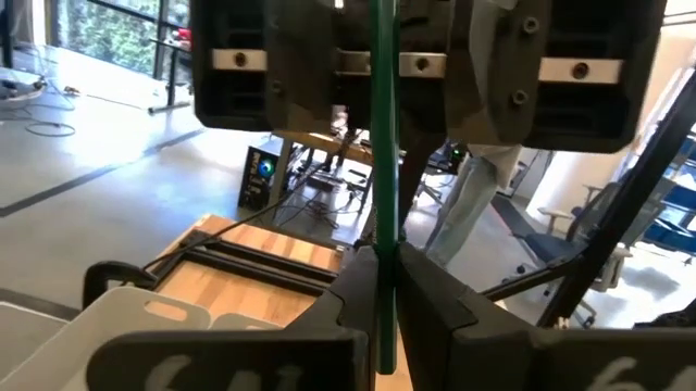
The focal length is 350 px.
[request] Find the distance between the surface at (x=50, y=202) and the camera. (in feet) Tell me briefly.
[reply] Maybe 7 feet.
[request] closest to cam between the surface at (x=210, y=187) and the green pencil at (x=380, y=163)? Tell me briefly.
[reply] Should be the green pencil at (x=380, y=163).
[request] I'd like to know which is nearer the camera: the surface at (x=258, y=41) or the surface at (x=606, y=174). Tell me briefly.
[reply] The surface at (x=258, y=41) is closer to the camera.
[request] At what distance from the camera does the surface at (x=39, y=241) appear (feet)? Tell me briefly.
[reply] I'd estimate 6 feet.
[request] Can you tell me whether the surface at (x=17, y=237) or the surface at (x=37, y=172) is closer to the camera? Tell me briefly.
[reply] It looks like the surface at (x=17, y=237) is nearer.
